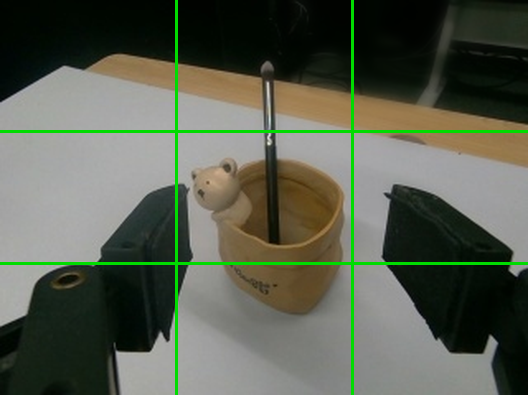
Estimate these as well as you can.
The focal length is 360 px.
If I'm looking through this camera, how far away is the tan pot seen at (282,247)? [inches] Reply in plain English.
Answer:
Its depth is about 7.4 inches.
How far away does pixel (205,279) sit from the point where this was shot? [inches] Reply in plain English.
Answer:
That's 10.6 inches.
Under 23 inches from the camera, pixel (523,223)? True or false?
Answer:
true
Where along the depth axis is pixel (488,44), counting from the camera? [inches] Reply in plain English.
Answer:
Looks like 57.4 inches.
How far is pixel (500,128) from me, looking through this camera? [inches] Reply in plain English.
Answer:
15.1 inches from the camera.
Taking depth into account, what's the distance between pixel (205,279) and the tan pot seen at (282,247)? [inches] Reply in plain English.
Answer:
Just about 4.1 inches.
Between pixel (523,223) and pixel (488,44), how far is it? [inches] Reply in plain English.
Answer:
It's about 60.0 inches.
